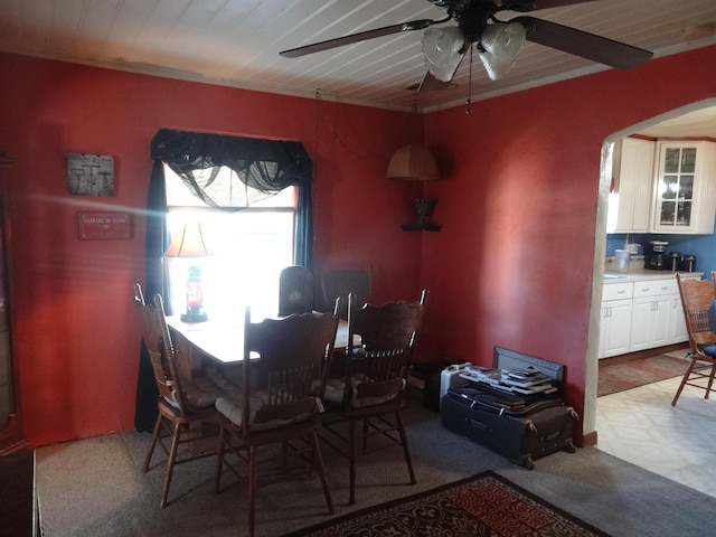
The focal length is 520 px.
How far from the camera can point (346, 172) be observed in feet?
13.3

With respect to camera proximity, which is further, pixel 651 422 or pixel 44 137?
pixel 651 422

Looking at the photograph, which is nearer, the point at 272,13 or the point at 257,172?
the point at 272,13

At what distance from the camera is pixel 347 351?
2.58m

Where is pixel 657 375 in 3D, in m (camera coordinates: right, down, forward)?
(2.74, 0.98, 4.77)

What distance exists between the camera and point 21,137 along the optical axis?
115 inches

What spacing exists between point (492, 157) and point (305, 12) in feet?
6.40

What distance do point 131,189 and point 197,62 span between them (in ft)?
2.89

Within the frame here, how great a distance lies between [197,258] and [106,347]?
2.57ft

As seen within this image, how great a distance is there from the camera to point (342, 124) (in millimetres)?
4008

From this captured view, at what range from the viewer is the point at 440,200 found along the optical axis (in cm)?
429

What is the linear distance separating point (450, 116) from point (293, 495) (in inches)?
118

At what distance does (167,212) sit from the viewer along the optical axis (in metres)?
3.35

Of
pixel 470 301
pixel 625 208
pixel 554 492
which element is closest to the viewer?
pixel 554 492

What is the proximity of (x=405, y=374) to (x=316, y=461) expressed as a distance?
25.6 inches

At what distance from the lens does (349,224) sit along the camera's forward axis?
412 cm

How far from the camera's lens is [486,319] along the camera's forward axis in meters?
3.91

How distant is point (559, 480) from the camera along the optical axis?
2871mm

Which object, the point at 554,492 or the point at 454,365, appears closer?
the point at 554,492

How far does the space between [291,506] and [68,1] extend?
8.21 ft

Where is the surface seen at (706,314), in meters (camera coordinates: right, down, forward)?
(2.76, 0.37, 4.12)

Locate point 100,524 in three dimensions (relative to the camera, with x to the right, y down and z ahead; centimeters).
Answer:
(-119, 118, 240)

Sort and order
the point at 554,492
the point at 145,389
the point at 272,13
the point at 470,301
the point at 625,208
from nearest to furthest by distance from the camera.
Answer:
the point at 272,13 → the point at 554,492 → the point at 145,389 → the point at 470,301 → the point at 625,208
